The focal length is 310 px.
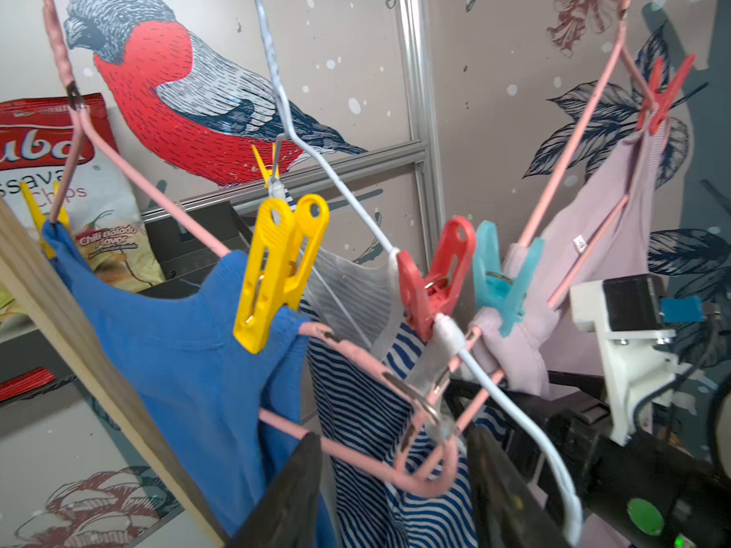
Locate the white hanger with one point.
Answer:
(349, 197)

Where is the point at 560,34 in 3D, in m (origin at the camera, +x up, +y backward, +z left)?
(0.298, -0.382, -0.259)

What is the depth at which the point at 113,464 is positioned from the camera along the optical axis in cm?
50.8

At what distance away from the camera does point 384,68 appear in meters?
0.568

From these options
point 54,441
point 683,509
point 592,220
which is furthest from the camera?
point 54,441

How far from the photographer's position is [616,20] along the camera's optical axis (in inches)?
13.10

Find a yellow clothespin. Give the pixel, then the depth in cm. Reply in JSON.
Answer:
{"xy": [280, 265], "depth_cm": 11.3}

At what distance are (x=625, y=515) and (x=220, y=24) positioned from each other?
0.620m

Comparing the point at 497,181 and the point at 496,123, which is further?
the point at 497,181

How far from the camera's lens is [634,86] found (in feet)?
1.117

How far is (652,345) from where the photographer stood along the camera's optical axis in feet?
0.545

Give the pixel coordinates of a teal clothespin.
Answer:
(499, 280)

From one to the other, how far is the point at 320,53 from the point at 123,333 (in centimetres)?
48.2

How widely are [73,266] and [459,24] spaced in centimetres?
58.8

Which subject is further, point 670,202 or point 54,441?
point 54,441

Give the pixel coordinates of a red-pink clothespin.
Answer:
[431, 280]

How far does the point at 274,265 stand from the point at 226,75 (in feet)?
1.513

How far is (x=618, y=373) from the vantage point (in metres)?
0.170

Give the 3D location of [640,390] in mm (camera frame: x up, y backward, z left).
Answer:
(-63, -166, -159)

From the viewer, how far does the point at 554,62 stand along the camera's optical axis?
0.400m

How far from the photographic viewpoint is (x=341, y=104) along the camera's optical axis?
0.548 meters

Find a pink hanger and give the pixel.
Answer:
(358, 459)
